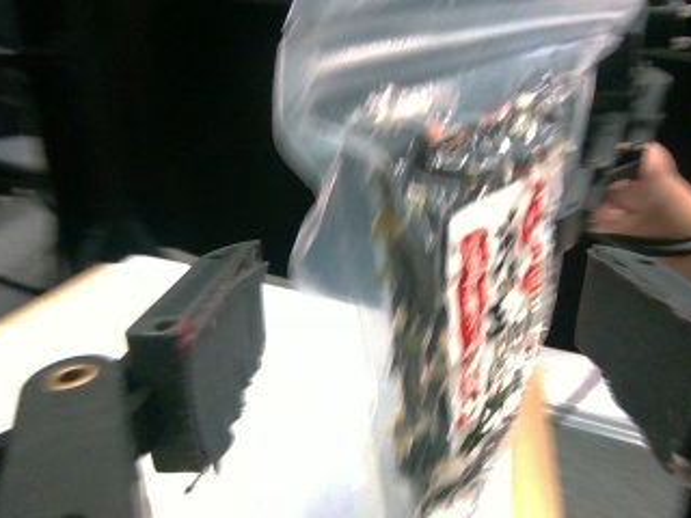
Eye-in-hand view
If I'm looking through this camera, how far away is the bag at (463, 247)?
13.9 centimeters
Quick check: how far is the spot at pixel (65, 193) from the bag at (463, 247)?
133.1 centimeters
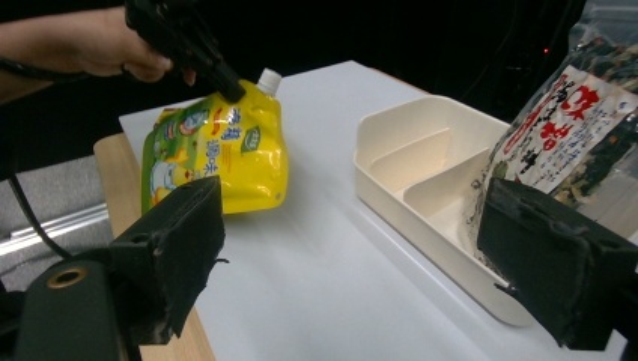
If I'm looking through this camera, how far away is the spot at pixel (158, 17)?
30.8 centimeters
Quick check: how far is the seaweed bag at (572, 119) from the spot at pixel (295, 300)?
25.6 centimeters
